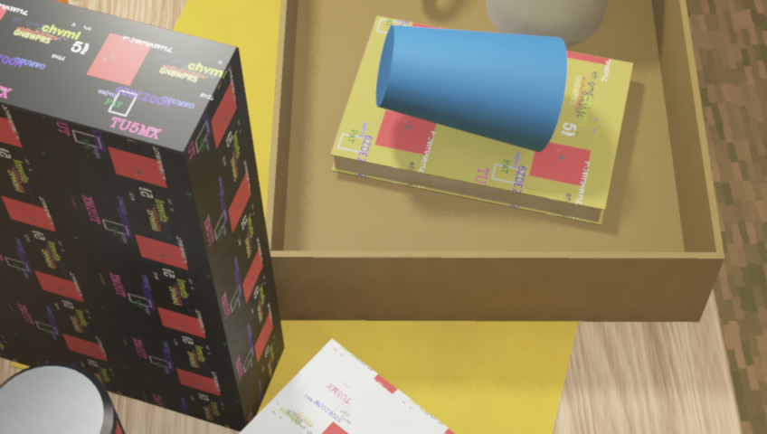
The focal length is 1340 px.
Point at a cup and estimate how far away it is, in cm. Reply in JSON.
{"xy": [476, 81], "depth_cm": 80.2}
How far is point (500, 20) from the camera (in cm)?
93.1
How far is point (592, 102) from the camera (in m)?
0.88
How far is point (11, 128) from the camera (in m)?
0.57
